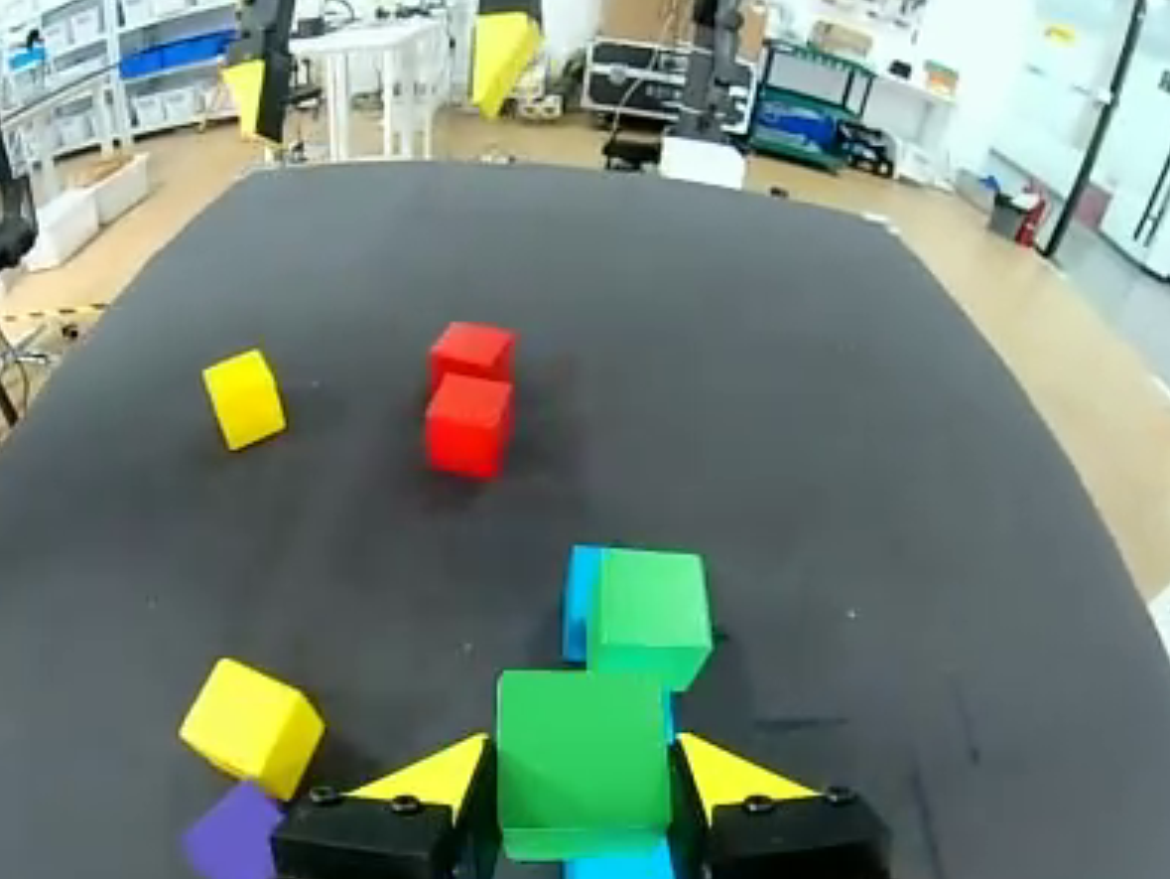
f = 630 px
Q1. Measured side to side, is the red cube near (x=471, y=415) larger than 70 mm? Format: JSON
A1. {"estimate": false}

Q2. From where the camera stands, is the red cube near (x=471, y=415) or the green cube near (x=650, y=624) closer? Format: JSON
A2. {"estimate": "green cube"}

